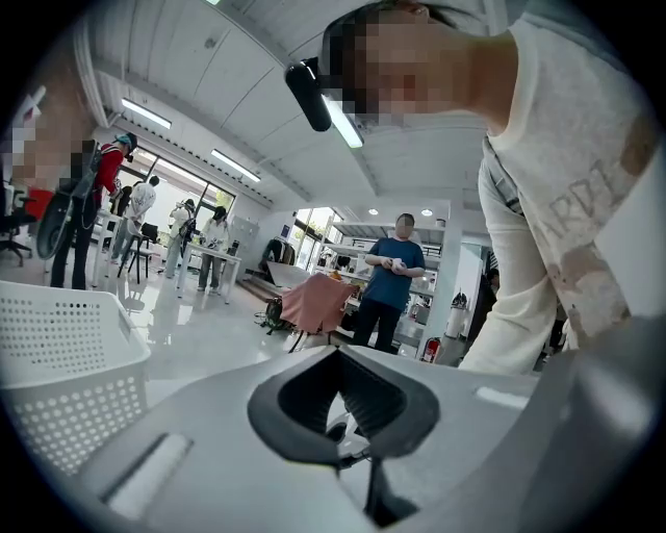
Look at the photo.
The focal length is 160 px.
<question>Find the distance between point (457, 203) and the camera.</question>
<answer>~2.08 meters</answer>
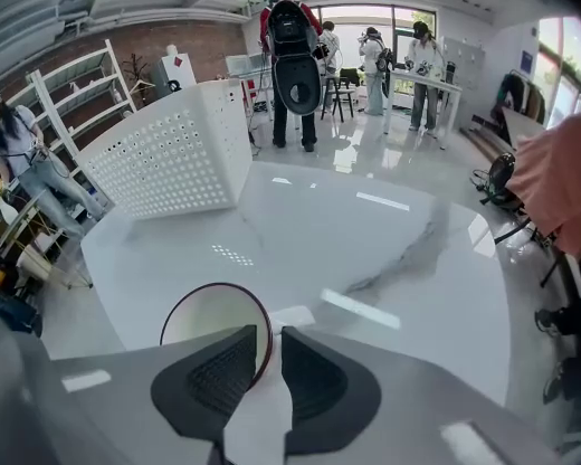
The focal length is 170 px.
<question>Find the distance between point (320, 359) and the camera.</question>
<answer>~0.08 meters</answer>
